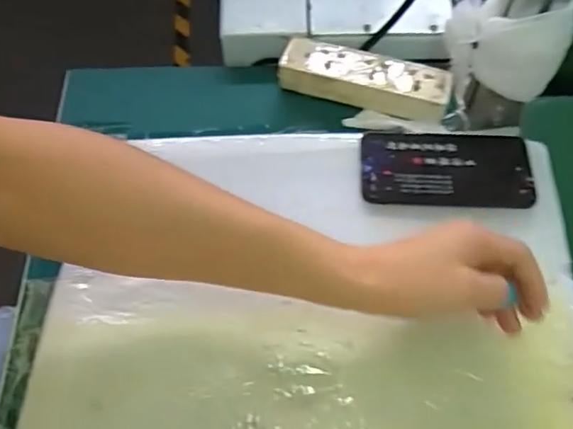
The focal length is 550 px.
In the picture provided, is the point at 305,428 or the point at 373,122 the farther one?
the point at 373,122

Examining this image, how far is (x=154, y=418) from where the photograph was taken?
1.285 ft

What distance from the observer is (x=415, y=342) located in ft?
1.361

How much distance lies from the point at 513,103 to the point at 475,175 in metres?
0.084

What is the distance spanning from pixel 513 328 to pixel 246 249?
0.205 meters

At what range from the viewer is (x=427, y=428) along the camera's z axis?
1.262ft

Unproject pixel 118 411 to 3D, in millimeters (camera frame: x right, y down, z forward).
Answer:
(-118, 138, 395)

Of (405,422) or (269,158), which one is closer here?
(405,422)

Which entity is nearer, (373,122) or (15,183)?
(15,183)

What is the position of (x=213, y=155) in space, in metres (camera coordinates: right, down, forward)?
(-0.067, -0.055, 0.518)

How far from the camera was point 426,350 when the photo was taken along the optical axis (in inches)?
16.23

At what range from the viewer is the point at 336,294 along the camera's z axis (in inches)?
14.19

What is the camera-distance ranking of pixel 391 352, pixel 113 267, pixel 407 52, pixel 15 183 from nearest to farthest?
pixel 15 183 < pixel 113 267 < pixel 391 352 < pixel 407 52

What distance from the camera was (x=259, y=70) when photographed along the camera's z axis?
0.591 metres

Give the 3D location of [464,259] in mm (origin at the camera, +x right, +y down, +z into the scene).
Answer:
(113, 28, 342)

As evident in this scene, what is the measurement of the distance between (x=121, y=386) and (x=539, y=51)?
16.30 inches

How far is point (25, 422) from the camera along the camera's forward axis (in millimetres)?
388

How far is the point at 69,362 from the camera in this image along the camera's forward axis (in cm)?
41.2

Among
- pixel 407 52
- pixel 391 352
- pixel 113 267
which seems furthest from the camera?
pixel 407 52

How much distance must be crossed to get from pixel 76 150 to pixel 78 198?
1.11 inches

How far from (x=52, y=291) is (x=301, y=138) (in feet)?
0.818

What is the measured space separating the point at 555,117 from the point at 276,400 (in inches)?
18.84

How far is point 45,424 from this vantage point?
0.387 metres
